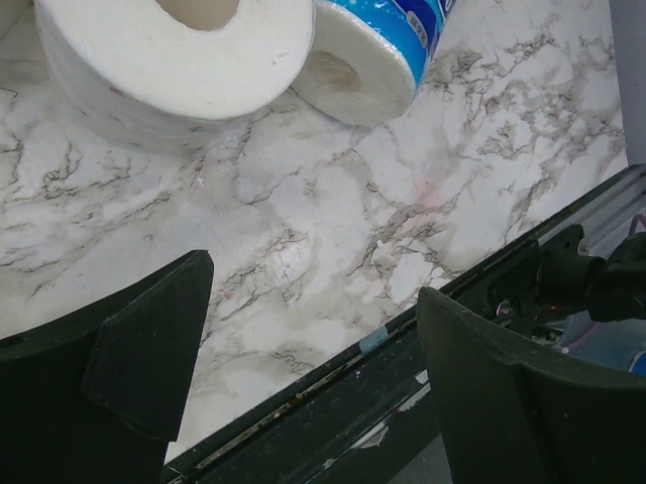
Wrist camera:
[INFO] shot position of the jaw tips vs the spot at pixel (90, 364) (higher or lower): higher
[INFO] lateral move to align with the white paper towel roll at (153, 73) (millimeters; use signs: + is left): +59
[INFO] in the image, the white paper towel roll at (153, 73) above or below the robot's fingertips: above
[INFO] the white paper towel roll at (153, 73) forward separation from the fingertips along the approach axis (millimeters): 66
